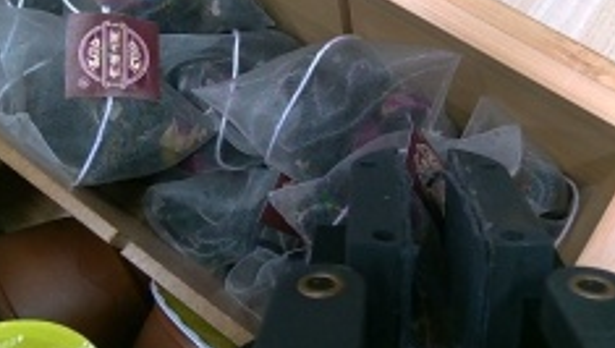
between point 19,126 and point 226,19 which is further from camera
(1) point 19,126
(2) point 226,19
2
What's the z-distance of point 119,124 from the camera?
(1) 5.2 inches
(2) 9.8 inches
(3) 18.2 inches
1
How far is point 61,87 away from point 467,119?
(1) 9.2 inches
(2) 5.7 inches
(3) 3.5 inches
3
